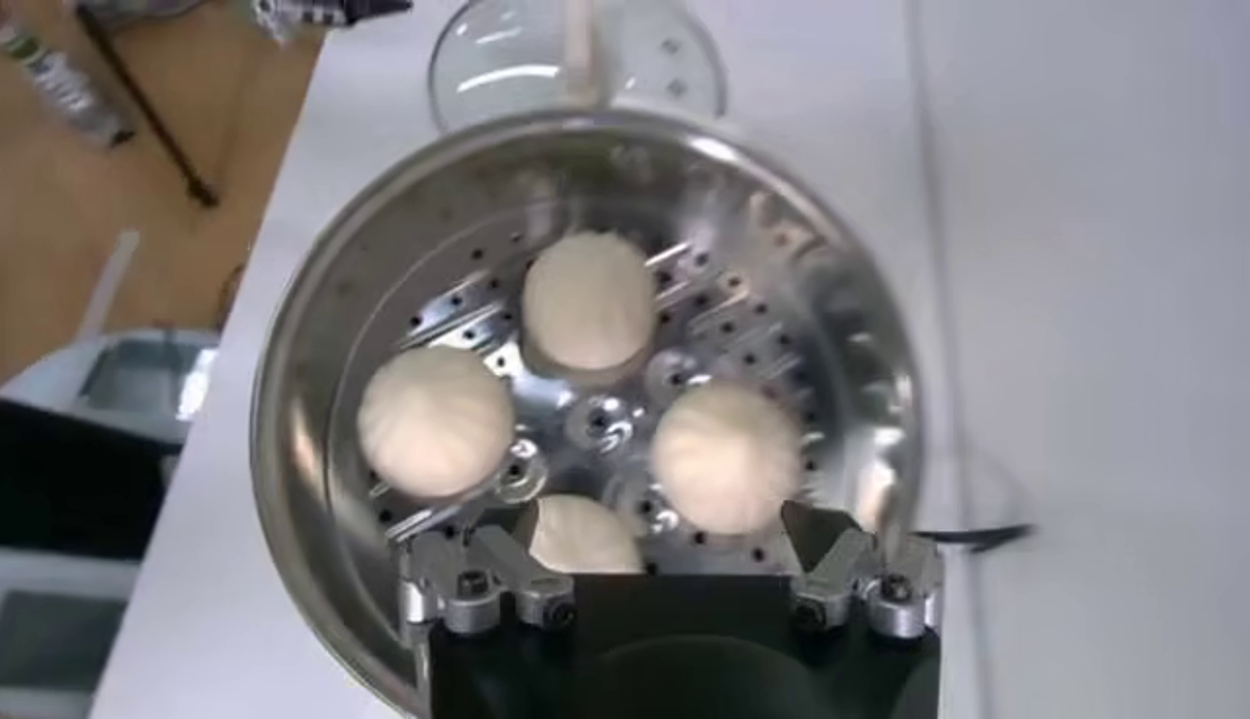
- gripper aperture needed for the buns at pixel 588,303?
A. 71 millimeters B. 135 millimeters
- A
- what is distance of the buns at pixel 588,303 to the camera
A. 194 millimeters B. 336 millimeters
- B
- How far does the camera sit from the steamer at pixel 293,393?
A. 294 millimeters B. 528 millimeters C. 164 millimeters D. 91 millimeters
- A
